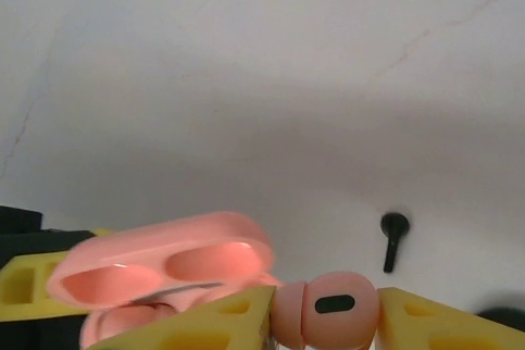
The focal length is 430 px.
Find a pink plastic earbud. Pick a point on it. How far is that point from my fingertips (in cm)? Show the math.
Where the fingertips would meet: at (327, 307), depth ≈ 9.4 cm
Pink plastic earbud: at (326, 309), depth ≈ 8.0 cm
Ahead = object depth - fingertip depth = 8.0 - 9.4 = -1.4 cm
Right of the fingertips ≈ 0.0 cm
Down from the fingertips ≈ -0.5 cm
Straight-line distance = √(ahead² + right² + down²) = √((-1.4)² + 0.0² + (-0.5)²) = 1.5 cm
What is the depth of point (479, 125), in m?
0.24
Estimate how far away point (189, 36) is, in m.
0.35
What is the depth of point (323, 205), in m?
0.26
